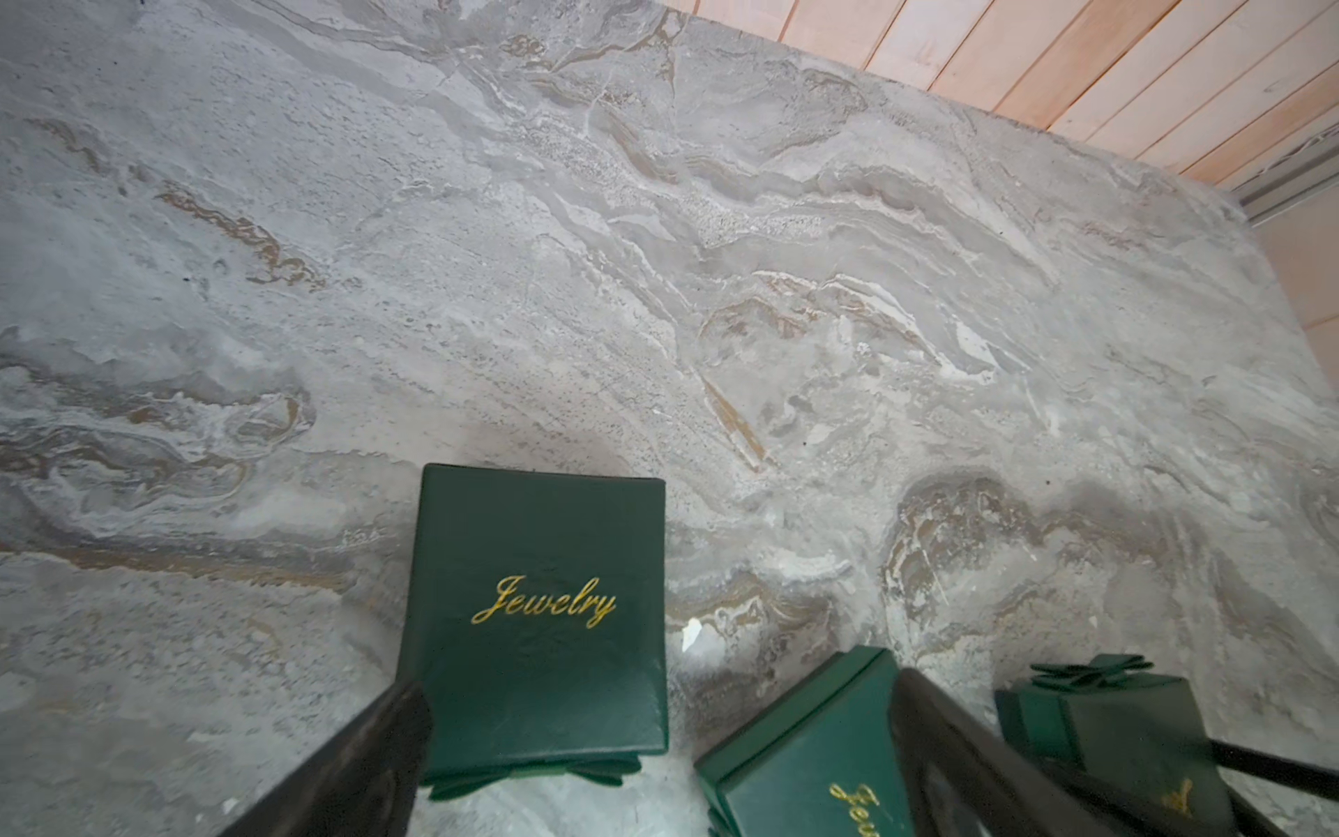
- Width of the bow box @ 536,616 please.
Options: 5.4 cm | 8.0 cm
- 8.0 cm
- I'd like the distance from the camera to the small white scrap.
Options: 4.9 cm | 19.7 cm | 9.8 cm
- 19.7 cm
- How far does the camera sit from the flat lift-off lid box @ 796,746?
Options: 16.0 cm | 24.6 cm | 37.7 cm | 57.7 cm
- 16.0 cm
- Estimate the distance from the camera to the bow box @ 536,616.
Options: 14.9 cm | 7.1 cm
- 14.9 cm
